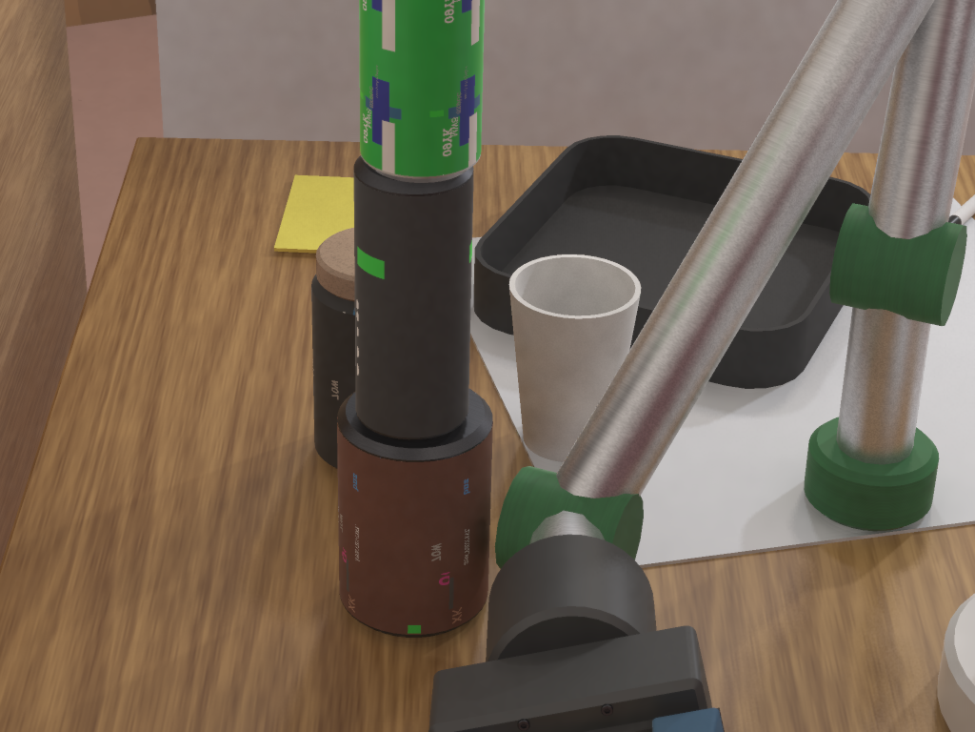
Q: which one closer to camera, the cup at x=568, y=345 or the spot at x=694, y=174?
A: the cup at x=568, y=345
Q: Please report the distance between the lens and the can at x=414, y=524. Report lengths in centimeters. Roughly is fine.
A: around 104 cm
Q: Between the spot at x=430, y=669 and the spot at x=741, y=131, what's closest to the camera?
A: the spot at x=430, y=669
Q: i need the depth for the spot at x=909, y=470
Report lengths in centimeters. Roughly is fine.
A: around 115 cm
Q: Let me know the depth of the spot at x=933, y=238. Report lengths in centimeters. Roughly is fine.
A: around 109 cm
Q: what is distance between the cup at x=568, y=345 and the can at x=414, y=524
Report lengths in centimeters. Roughly is fine.
A: around 17 cm
Q: How far is the spot at x=361, y=565 from where the picture was taken? Report lengths in centimeters. Roughly is fine.
A: around 107 cm
